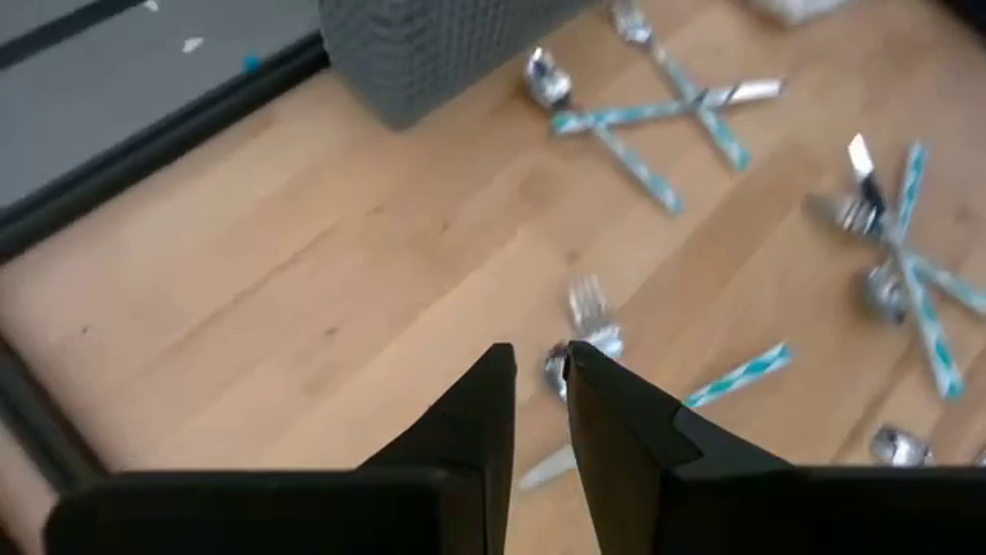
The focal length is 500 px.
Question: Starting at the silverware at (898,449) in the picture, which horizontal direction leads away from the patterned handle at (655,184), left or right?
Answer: right

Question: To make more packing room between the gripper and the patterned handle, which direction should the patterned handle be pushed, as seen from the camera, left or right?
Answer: right

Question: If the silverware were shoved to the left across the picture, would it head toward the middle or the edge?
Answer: the middle

